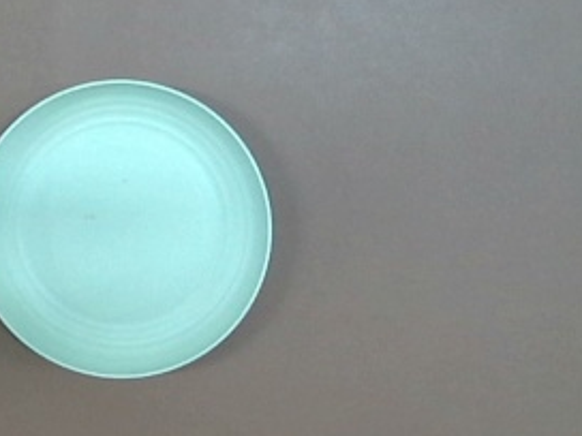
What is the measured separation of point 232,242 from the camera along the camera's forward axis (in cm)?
62.7

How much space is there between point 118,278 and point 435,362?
0.831 feet

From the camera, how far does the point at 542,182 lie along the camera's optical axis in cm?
65.7

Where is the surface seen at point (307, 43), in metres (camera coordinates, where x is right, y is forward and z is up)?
(0.010, 0.619, 0.129)

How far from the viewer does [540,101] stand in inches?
25.48

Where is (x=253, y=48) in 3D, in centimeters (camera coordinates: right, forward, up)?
(-2.9, 61.5, 12.6)

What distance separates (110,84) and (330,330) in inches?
9.94

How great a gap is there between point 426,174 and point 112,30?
10.17 inches

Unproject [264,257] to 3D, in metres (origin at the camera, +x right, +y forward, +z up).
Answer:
(-0.021, 0.616, -0.029)

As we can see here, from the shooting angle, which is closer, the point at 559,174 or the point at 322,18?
the point at 322,18

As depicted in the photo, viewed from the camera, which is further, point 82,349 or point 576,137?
point 576,137

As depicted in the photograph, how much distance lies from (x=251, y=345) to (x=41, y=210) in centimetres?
19.2

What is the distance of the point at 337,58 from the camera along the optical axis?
62.4 centimetres

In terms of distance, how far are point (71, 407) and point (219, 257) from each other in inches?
6.64

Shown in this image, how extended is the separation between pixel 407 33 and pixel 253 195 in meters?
0.164

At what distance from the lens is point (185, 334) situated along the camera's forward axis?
24.61 inches

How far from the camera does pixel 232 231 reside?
0.626m

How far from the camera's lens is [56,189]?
0.606 metres

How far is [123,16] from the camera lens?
599 millimetres

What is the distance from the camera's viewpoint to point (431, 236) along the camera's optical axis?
0.653 m

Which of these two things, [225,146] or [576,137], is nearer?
[225,146]
